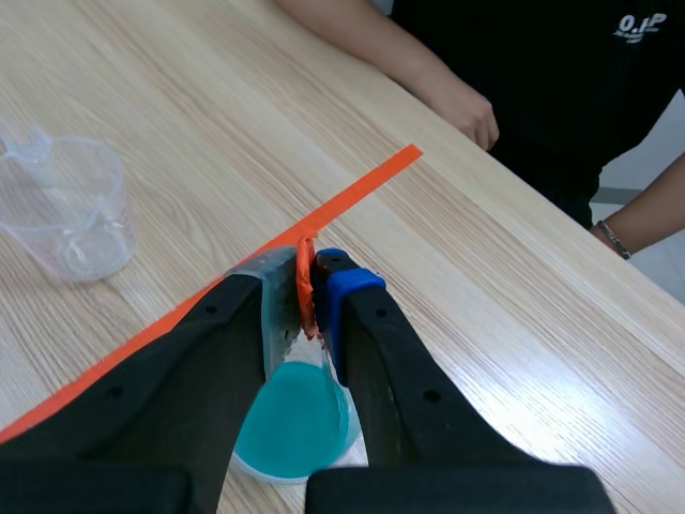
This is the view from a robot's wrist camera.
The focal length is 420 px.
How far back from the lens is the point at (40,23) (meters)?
0.495
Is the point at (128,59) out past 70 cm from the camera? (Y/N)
N
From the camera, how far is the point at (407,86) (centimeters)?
53.1
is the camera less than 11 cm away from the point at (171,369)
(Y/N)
Y
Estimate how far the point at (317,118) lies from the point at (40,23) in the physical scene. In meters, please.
0.355
